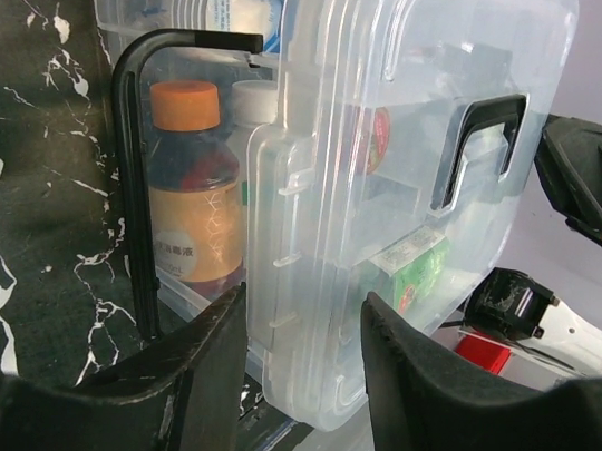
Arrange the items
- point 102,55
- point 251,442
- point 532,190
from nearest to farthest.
point 102,55, point 251,442, point 532,190

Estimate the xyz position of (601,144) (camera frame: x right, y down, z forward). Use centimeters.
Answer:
(18.2, -4.9, 26.0)

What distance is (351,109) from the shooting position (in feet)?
0.36

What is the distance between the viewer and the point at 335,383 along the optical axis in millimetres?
152

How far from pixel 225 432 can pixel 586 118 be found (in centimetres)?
75.4

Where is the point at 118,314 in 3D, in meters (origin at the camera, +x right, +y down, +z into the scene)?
(-0.098, 0.048, 0.235)

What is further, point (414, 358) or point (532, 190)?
point (532, 190)

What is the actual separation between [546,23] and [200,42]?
165 millimetres

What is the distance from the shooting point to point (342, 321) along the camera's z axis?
141 mm

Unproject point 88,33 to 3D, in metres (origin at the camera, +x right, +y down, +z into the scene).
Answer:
(-0.085, -0.077, 0.178)

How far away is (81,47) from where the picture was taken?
0.18 meters

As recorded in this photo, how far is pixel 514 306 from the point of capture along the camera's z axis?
53.5cm

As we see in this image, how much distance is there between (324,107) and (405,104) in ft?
0.10

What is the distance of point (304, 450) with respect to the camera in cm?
50.2

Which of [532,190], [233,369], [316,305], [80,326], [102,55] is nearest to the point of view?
[233,369]

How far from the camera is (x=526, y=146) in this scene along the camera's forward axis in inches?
9.67

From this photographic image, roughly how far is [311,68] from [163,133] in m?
0.09

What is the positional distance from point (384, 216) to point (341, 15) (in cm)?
6.5

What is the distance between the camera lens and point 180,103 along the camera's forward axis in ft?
0.54

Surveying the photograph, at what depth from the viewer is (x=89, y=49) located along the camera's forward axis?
0.592ft

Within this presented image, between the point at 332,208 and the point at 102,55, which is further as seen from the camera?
the point at 102,55

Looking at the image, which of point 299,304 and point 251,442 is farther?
point 251,442

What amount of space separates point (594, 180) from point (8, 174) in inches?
12.29
